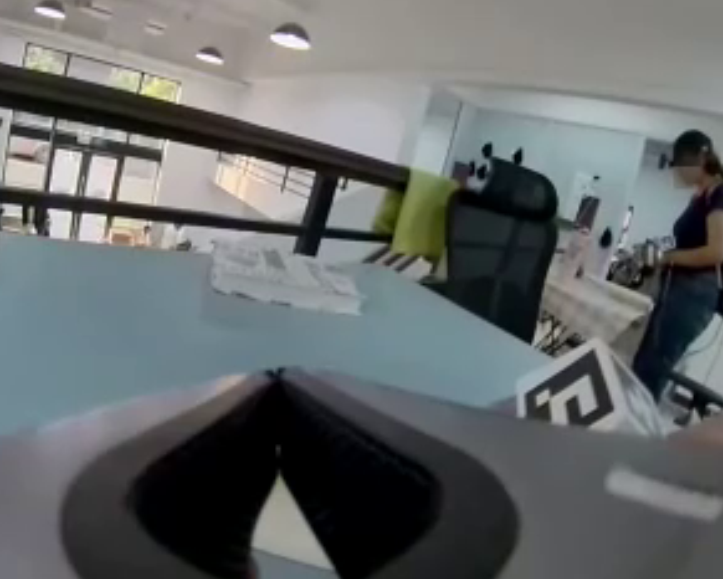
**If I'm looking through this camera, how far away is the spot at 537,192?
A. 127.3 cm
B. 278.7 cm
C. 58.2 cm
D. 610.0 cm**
A.

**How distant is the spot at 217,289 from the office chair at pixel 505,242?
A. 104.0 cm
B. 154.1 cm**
A.

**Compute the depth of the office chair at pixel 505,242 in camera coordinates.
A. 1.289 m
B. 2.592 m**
A.

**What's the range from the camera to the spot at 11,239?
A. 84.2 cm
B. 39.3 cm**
B.

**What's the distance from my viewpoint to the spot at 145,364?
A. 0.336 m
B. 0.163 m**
A.

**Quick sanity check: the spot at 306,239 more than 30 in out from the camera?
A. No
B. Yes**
B.

